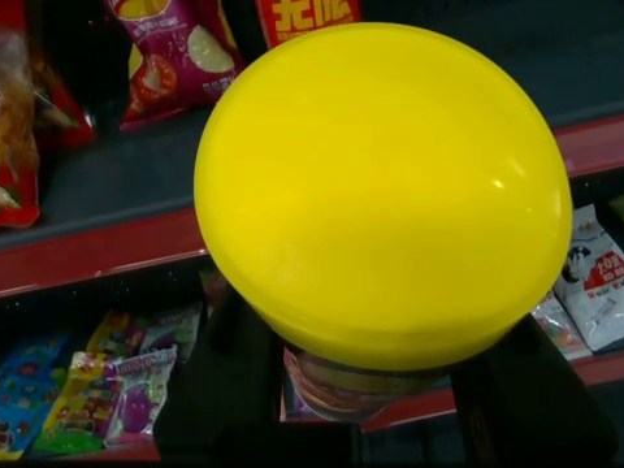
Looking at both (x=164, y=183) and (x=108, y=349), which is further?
(x=108, y=349)

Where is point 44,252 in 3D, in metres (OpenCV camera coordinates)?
(-0.214, 0.015, 0.345)

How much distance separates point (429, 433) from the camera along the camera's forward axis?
868 mm

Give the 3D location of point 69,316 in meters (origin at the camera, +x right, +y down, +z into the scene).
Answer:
(-0.456, 0.156, 0.807)

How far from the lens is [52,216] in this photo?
0.360 meters

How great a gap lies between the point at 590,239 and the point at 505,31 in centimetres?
39.0

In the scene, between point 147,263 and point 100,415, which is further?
point 100,415

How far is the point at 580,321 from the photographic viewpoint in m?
0.598

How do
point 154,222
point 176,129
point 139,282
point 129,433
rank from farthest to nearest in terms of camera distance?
point 139,282 → point 129,433 → point 176,129 → point 154,222

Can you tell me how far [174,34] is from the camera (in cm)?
42.8

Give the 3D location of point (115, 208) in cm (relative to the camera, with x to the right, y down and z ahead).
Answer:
(-15.7, -2.0, 34.4)

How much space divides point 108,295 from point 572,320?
0.789 m

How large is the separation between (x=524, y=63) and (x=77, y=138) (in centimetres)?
47.4

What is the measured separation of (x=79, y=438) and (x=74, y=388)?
0.287ft

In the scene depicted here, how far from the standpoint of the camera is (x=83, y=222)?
34.0 centimetres

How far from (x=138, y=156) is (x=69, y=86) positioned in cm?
15.9

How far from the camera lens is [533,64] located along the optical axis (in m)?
0.381

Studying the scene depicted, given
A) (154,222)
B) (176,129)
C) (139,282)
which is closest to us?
(154,222)

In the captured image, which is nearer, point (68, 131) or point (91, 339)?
point (68, 131)

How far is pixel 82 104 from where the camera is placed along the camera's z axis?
49.4 centimetres

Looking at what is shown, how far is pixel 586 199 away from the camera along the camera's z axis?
758 millimetres

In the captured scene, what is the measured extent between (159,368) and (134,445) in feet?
0.364

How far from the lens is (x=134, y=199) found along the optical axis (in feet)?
1.142
